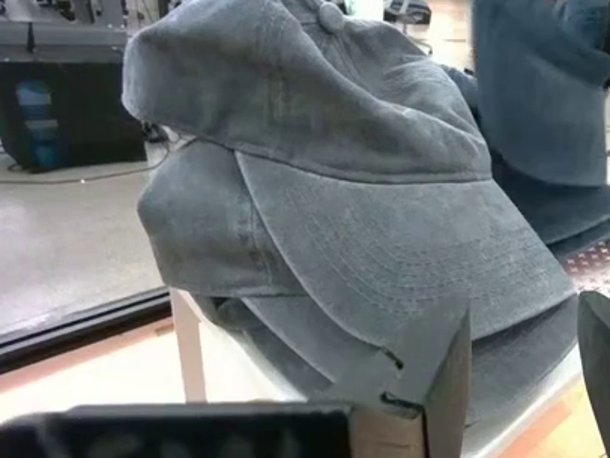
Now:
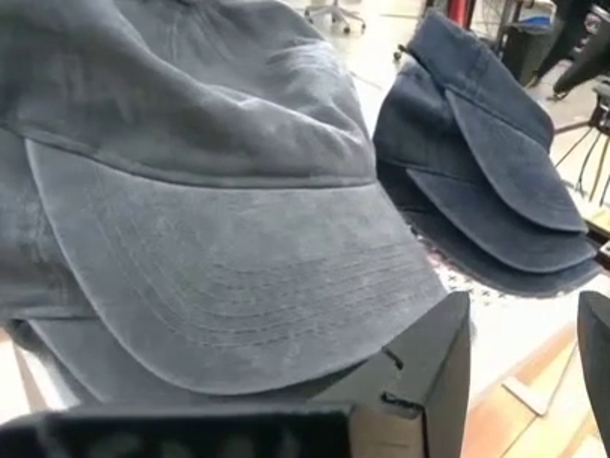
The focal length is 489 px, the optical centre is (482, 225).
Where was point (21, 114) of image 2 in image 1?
[231, 132]
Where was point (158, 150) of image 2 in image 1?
[336, 158]
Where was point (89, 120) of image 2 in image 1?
[287, 133]
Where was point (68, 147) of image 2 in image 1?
[271, 156]
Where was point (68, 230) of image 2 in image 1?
[275, 223]
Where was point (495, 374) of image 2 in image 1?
hidden
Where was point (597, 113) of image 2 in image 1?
out of view
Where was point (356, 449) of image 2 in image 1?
on the gripper
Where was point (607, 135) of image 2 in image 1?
out of view
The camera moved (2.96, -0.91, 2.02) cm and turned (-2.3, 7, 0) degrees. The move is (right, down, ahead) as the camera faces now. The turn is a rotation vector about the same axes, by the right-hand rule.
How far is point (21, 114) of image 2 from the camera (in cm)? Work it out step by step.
Same point in image 1: (231, 132)
Lens distortion: small
With the camera's turn undone = (231, 132) rotated by (2.3, -7, 0) degrees = (147, 104)
Disparity in x = 147 - 21 = 126 px
Pixels from centre = 147 - 482 = -335 px
Depth = (focal length * move right - pixels from centre * move ahead) / disparity = (489 * 2.96 - (-335) * 2.02) / 126 = (1447.44 - (-676.7)) / 126 = 2124.14 / 126 = 16.9 cm
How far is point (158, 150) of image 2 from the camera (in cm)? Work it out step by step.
Same point in image 1: (336, 158)
Lens distortion: small
With the camera's turn undone = (336, 158) rotated by (2.3, -7, 0) degrees = (267, 134)
Disparity in x = 267 - 158 = 109 px
Pixels from centre = 267 - 482 = -215 px
Depth = (focal length * move right - pixels from centre * move ahead) / disparity = (489 * 2.96 - (-215) * 2.02) / 109 = (1447.44 - (-434.3)) / 109 = 1881.74 / 109 = 17.3 cm
